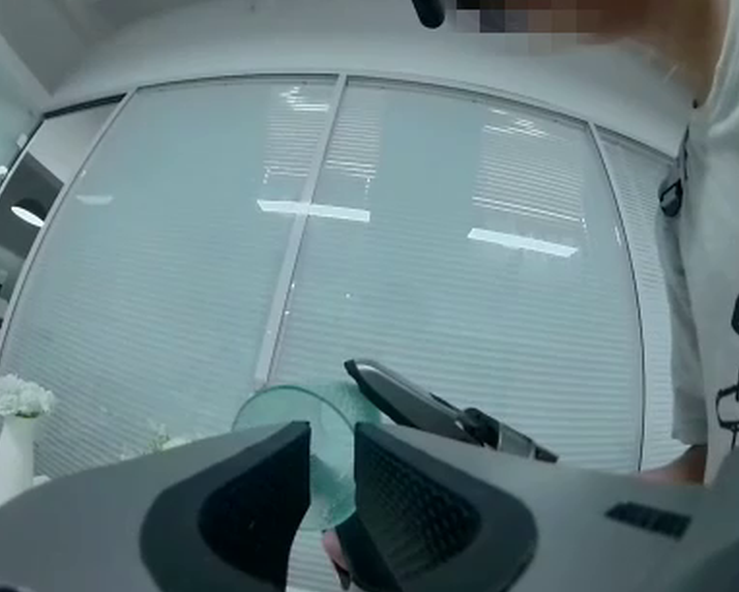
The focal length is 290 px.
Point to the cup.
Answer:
[331, 465]

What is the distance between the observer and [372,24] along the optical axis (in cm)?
112.4

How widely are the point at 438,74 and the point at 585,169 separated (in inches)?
26.94

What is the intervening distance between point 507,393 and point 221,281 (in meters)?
0.803

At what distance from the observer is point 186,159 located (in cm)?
86.6

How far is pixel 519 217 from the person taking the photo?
847mm

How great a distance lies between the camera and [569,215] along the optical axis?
864mm

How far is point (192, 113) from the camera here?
94.2cm

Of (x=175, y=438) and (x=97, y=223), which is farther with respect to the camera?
(x=97, y=223)

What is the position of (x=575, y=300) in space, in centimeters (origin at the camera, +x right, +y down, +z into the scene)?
(59.9, 1.6, 77.3)

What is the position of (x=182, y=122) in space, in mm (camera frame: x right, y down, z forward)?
(-736, -705, 924)

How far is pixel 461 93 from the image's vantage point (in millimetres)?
1009

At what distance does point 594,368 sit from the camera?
71.5 cm

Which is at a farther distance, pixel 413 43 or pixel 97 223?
pixel 413 43

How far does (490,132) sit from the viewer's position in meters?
0.954

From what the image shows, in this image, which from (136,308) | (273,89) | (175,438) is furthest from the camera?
(273,89)

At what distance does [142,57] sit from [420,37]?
1.528 m

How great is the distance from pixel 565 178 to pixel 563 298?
464 mm
